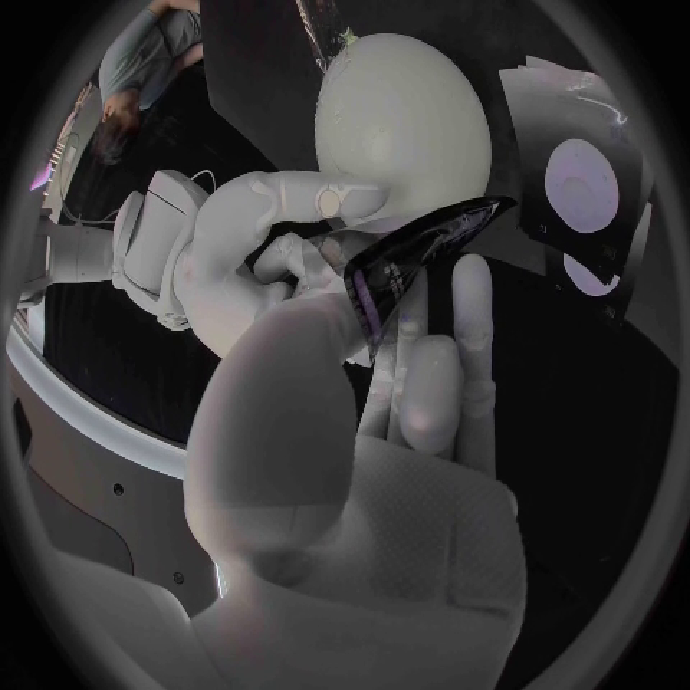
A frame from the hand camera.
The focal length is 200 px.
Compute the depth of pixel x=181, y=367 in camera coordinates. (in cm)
approximately 92.7 centimetres
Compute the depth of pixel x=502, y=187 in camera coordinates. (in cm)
approximately 16.2 centimetres
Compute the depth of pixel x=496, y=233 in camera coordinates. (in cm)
approximately 22.2 centimetres
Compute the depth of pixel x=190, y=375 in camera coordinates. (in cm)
approximately 97.1 centimetres
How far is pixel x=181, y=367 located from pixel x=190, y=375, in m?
approximately 0.070 metres
